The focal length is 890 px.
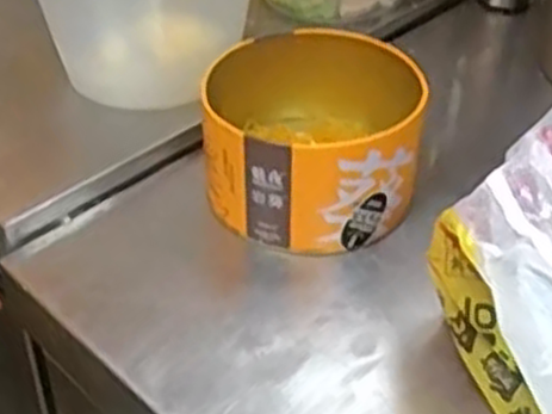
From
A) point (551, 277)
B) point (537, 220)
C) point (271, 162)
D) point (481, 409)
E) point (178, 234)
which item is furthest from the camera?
point (178, 234)

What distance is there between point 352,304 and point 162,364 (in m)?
0.101

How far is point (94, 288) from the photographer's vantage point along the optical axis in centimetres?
45.6

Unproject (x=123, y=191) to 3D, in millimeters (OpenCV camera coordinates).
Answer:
(-91, -9, 521)

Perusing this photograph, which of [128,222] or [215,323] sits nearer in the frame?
[215,323]

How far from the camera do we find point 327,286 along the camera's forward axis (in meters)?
0.462

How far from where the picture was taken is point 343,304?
1.487 ft

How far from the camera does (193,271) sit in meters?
0.472

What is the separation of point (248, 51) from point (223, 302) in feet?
0.523

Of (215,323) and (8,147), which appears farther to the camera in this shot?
(8,147)

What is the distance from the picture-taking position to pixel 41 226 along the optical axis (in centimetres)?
48.9

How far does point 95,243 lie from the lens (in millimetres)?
489

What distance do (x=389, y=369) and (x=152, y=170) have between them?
198 mm

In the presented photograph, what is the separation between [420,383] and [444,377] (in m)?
0.011

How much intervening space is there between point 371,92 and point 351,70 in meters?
0.020

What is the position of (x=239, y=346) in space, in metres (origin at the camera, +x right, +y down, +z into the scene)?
(-0.018, 0.067, 0.429)

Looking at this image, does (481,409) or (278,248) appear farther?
(278,248)

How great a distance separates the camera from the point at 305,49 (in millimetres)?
536

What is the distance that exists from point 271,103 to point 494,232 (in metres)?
0.229

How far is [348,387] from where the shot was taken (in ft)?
1.356

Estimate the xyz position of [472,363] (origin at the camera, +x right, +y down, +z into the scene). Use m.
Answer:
(0.085, 0.068, 0.397)

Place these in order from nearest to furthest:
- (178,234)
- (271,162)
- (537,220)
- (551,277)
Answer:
(551,277) < (537,220) < (271,162) < (178,234)

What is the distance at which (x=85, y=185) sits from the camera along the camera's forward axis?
509 mm
